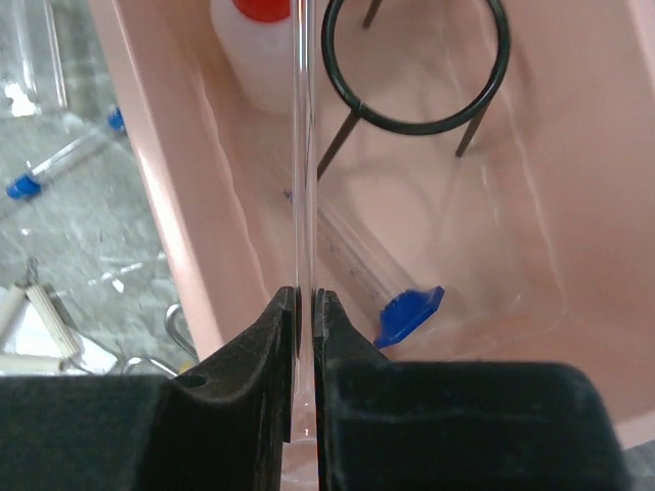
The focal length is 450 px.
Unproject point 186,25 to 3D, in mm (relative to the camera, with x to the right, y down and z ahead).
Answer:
(-81, -127, 253)

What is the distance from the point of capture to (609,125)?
0.725 ft

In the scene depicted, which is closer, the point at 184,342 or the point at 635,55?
the point at 635,55

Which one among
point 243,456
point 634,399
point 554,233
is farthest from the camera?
point 554,233

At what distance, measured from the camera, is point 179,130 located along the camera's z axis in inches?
7.86

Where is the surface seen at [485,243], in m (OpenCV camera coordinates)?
(0.113, -0.001, 0.317)

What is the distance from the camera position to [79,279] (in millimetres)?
312

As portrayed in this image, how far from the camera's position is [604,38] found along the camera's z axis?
203mm

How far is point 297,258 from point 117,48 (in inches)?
6.97

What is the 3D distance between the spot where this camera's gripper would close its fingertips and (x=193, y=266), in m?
0.051

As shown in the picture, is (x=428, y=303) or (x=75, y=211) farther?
(x=75, y=211)

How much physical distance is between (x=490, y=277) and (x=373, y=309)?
8.7cm

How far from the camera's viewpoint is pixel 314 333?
102 mm

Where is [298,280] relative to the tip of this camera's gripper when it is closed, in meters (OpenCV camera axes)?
(-0.014, 0.007, 0.159)

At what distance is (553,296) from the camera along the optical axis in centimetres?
29.4

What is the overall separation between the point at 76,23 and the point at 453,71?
26.8 cm

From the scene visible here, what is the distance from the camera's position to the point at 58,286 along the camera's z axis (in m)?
0.311

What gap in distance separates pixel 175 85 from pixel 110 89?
12.8 cm

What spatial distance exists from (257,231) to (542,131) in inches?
7.69

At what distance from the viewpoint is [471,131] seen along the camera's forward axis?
0.309 metres

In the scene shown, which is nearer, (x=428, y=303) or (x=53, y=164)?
(x=428, y=303)

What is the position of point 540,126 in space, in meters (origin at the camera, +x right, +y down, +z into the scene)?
(0.131, -0.073, 0.271)

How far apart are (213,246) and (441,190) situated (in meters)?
0.182

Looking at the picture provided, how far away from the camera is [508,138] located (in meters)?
0.303

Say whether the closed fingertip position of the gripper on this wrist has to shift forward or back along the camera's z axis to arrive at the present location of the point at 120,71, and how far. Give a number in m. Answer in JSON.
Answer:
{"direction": "forward", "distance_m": 0.019}

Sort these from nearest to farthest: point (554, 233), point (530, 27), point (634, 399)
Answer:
point (634, 399) < point (530, 27) < point (554, 233)

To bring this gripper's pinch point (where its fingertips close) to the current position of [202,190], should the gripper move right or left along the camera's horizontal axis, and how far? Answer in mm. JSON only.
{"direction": "left", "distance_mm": 54}
